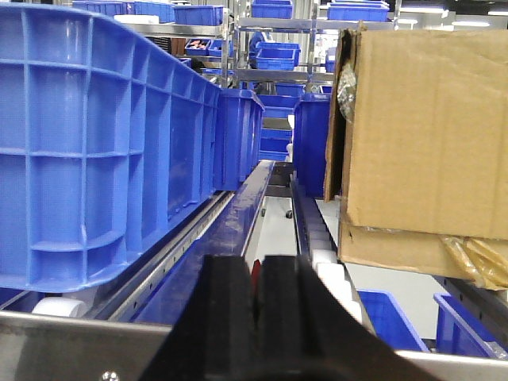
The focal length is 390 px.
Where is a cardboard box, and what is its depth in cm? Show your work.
Location: (429, 135)
Edges: (415, 30), (415, 271)
Apparent size = 271 − 30 = 241 px
True size ≈ 18.9 cm
Distance from the camera = focal length × true size / apparent size = 390 × 18.9 / 241 = 30.6 cm
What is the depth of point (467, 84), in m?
0.295
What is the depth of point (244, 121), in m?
0.681
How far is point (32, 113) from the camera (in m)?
0.217
